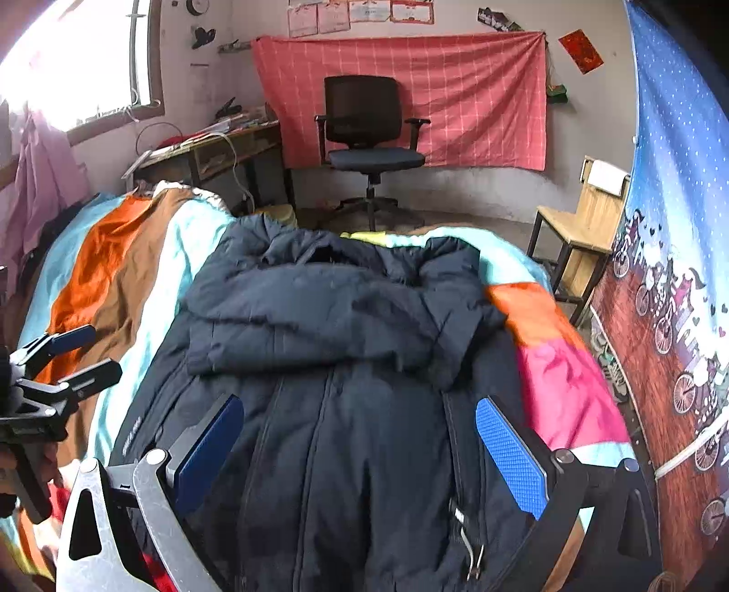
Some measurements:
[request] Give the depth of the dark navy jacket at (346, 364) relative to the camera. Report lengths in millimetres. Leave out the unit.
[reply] 311
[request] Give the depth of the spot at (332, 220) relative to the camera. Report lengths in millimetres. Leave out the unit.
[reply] 1571
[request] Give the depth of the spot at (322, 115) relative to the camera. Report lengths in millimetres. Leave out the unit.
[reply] 1094
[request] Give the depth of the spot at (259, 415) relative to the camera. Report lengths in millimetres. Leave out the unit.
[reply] 262
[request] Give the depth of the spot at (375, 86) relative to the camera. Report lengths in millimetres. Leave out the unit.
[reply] 1209
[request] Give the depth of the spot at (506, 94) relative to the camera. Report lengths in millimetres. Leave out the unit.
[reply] 1171
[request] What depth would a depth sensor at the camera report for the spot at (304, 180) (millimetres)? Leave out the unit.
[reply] 1771
